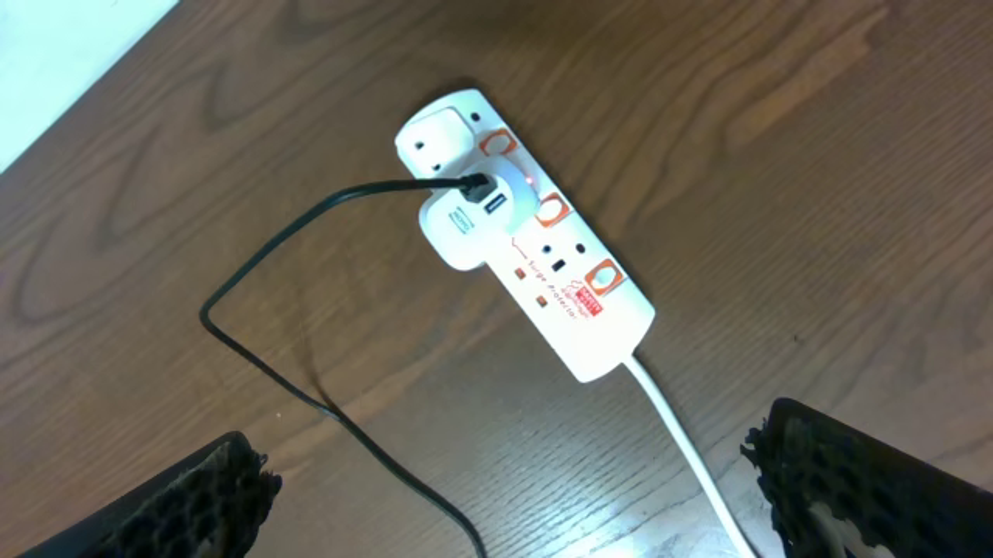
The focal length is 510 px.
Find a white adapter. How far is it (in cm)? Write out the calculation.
Pixel: (518, 231)
Edges: (413, 116), (616, 364)
Apparent span = √((616 - 413)² + (364 - 116)²) = 320 px
True span ≈ 20.6 cm
Depth = focal length · true span / apparent span = 510 · 20.6 / 320 = 32.8 cm
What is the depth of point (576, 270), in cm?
31.6
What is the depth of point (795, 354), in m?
0.32
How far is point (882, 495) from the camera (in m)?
0.06
